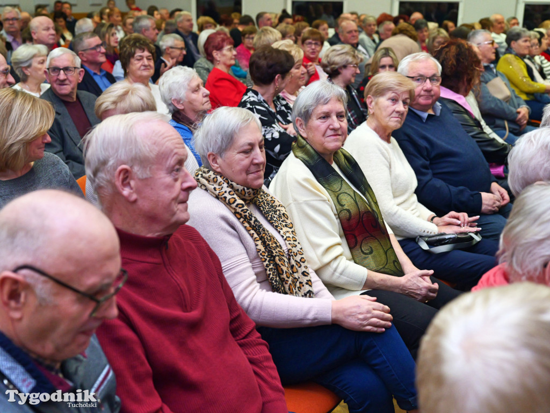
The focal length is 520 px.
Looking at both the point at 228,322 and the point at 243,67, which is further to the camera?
the point at 243,67

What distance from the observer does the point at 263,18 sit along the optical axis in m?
8.77

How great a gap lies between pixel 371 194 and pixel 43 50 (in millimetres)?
2933

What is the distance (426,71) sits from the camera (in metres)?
3.01

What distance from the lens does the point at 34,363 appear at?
859 mm

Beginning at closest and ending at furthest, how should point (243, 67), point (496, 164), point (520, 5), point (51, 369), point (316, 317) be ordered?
point (51, 369) < point (316, 317) < point (496, 164) < point (243, 67) < point (520, 5)

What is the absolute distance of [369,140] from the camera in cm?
253

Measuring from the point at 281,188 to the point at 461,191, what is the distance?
1.25 m

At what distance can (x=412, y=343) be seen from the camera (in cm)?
185

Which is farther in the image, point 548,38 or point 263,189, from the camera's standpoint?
point 548,38

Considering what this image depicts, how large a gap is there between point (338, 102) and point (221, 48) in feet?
8.65

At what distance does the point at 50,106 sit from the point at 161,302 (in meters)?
1.18

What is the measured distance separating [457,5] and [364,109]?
32.2 ft

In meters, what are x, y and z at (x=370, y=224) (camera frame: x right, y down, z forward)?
(0.40, 0.07, 2.16)

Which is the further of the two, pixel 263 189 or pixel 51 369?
pixel 263 189

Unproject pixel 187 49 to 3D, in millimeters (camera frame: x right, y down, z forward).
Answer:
(-1206, -2167, 7168)

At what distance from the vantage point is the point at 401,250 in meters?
2.35

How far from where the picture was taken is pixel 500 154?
3422mm

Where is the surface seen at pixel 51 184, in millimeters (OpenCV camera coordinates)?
(-869, -86, 2020)

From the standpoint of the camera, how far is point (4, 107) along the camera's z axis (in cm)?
187

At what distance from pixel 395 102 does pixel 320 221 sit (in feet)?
3.22

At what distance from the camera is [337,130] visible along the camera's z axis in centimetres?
221

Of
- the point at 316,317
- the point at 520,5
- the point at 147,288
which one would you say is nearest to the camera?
the point at 147,288
